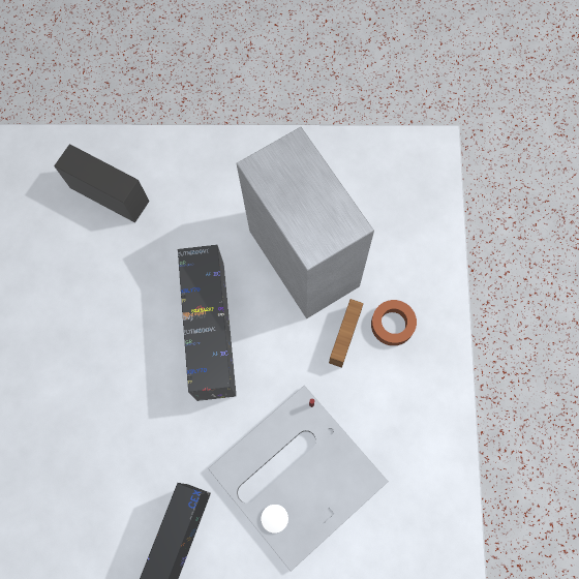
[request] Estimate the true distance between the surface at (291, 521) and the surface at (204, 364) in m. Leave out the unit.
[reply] 0.208
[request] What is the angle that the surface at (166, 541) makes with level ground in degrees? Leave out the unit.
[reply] 0
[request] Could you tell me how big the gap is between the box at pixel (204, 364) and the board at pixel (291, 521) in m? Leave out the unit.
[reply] 0.046
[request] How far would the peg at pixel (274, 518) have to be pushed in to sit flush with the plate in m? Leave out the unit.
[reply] 0.007
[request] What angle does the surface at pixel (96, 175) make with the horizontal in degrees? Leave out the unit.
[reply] 0
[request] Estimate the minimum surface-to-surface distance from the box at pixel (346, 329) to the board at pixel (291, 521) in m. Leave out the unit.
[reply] 0.042
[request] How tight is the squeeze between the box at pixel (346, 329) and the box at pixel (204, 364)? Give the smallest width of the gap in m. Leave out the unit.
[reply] 0.118
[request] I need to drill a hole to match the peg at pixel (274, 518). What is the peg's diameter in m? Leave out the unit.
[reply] 0.031
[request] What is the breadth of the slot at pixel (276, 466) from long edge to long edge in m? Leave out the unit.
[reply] 0.023
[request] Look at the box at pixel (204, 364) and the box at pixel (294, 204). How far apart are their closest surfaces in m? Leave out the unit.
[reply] 0.051
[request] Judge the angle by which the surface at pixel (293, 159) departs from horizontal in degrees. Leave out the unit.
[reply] 0
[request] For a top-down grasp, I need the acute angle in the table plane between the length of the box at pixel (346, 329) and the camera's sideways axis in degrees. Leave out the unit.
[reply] 70
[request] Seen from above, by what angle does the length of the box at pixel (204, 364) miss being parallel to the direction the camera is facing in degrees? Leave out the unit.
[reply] 3
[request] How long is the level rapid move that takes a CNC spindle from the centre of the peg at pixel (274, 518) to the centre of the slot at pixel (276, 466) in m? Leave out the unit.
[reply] 0.059
